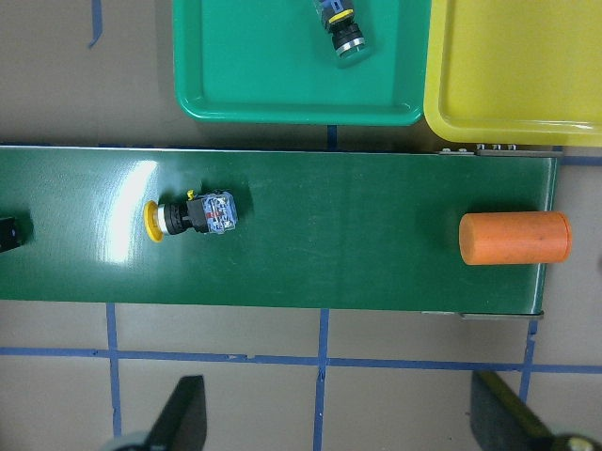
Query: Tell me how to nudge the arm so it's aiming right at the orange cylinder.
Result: 18.0cm right, then 2.3cm up
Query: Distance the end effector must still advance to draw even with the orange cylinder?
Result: 22.2cm
